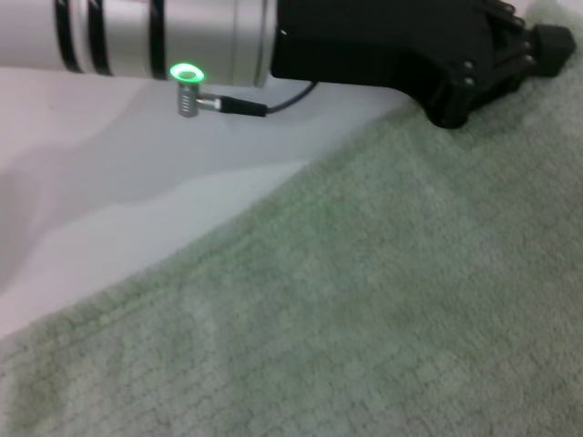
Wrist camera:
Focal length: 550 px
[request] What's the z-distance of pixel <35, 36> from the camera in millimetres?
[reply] About 201 millimetres.
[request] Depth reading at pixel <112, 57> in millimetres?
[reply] About 211 millimetres.
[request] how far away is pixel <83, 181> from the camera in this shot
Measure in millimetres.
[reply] Maybe 342 millimetres.
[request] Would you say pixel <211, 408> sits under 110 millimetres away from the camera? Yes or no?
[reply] No.
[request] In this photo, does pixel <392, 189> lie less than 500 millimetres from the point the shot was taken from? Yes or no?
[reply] Yes.
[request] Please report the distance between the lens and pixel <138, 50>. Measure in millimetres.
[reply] Maybe 209 millimetres.
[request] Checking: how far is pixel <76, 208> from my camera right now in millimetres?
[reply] 333 millimetres, roughly.
